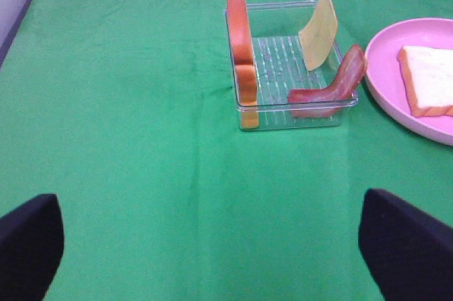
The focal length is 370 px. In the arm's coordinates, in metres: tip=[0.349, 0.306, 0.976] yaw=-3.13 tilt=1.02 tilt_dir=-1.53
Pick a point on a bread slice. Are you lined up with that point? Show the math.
Bread slice: at (427, 67)
Where the gripper would land if lowered straight down: below the picture
Gap right in the picture ≈ 0.260 m
Gap up in the picture ≈ 0.281 m
Picture right, in the arm's axes = (cos(yaw), sin(yaw)) = (cos(-3.13), sin(-3.13)) = (-1.000, -0.012)
Picture up, in the arm's axes = (-sin(yaw), cos(yaw)) = (0.012, -1.000)
Move = gap right × picture right + gap up × picture up = 0.260 × (-1.000, -0.012) + 0.281 × (0.012, -1.000) = (-0.257, -0.284) m
New position = tip + move = (0.349, 0.306) + (-0.257, -0.284) = (0.092, 0.022) m
Distance to move = √((-0.257)² + (-0.284)²) = 0.383 m
Lined up (within 0.02 m)? 0.383 ≥ 0.02, so no
